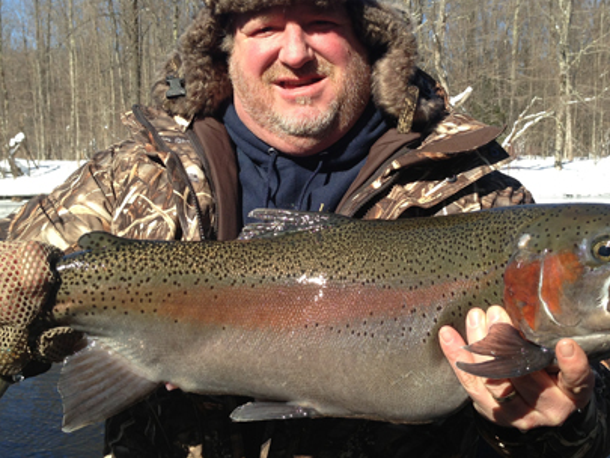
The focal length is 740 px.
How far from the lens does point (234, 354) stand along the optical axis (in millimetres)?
2141

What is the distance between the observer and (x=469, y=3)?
3443 centimetres

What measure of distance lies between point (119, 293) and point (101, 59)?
4477 centimetres

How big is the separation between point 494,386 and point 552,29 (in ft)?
118

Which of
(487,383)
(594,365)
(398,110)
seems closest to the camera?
(487,383)

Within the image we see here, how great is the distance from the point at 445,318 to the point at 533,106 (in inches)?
1470

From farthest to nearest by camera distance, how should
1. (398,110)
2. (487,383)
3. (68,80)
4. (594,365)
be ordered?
(68,80)
(398,110)
(594,365)
(487,383)

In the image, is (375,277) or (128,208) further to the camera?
(128,208)

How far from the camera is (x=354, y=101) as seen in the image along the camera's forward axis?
2846mm

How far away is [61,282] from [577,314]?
1479mm

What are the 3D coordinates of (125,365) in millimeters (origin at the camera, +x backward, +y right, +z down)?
(-2219, -524, 399)

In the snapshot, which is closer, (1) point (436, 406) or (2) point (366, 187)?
(1) point (436, 406)

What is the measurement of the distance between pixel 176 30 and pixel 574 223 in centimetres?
2549

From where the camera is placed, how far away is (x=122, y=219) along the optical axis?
2.68 metres

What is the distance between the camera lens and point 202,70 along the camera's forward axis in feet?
9.64

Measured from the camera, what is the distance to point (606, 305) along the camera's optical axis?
76.4 inches

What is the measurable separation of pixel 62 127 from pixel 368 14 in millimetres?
46756

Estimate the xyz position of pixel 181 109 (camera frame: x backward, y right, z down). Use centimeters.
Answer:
(-290, -48, -47)

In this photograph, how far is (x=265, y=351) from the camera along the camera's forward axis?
2.12m

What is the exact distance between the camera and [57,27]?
1492 inches

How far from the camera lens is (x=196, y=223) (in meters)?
2.52

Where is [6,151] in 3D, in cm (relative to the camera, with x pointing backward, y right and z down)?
(-2501, -984, -257)

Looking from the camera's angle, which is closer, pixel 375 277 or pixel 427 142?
pixel 375 277
